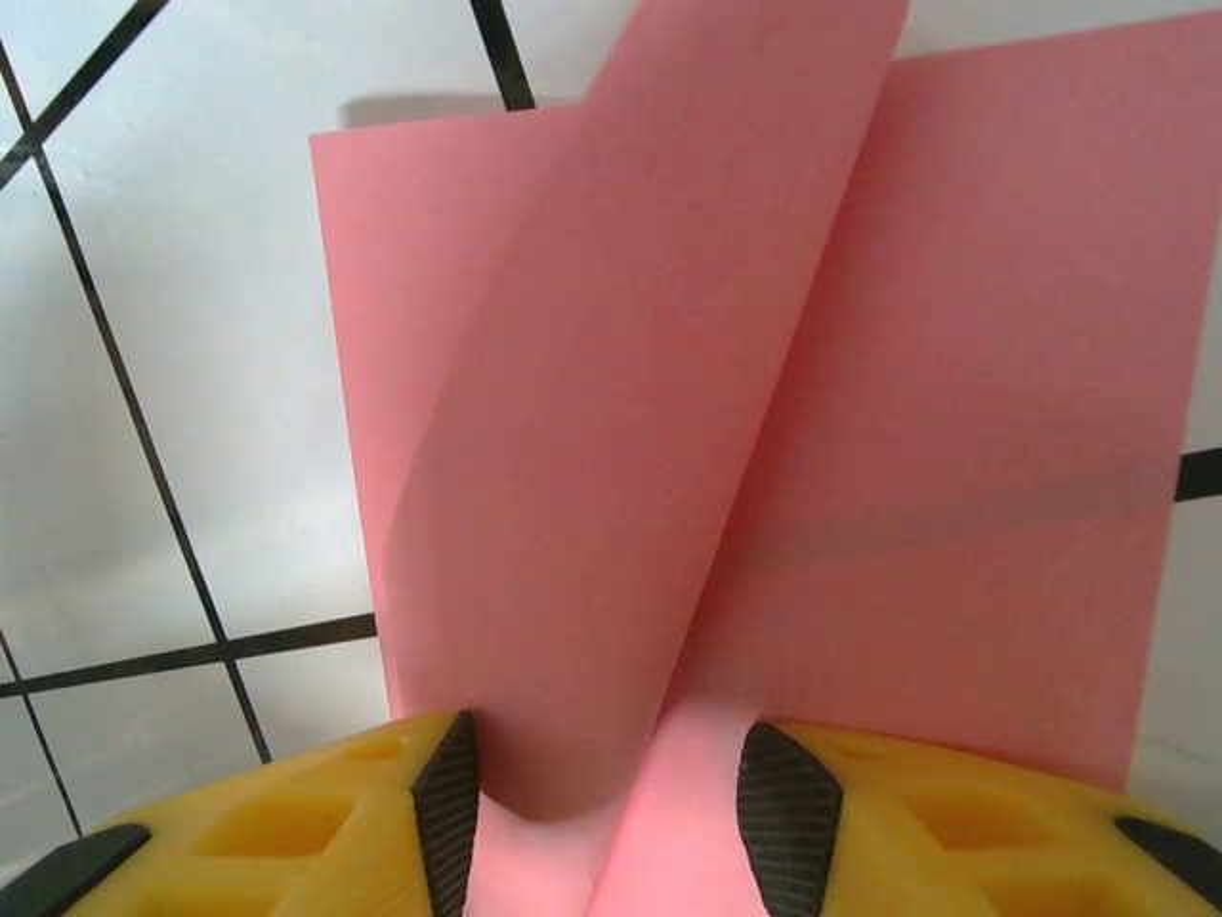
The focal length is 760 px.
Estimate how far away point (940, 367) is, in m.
0.064
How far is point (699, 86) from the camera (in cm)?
6.6
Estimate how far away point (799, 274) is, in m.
0.066
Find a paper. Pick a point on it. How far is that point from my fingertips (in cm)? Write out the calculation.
Where the fingertips would meet: at (627, 745), depth ≈ 9.3 cm
Paper: at (569, 285), depth ≈ 7.6 cm
Ahead = object depth - fingertip depth = 7.6 - 9.3 = -1.7 cm
Right of the fingertips ≈ -0.6 cm
Down from the fingertips ≈ -5.3 cm
Total distance = sqrt(ahead^2 + right^2 + down^2) = sqrt((-1.7)^2 + (-0.6)^2 + (-5.3)^2) = 5.6 cm
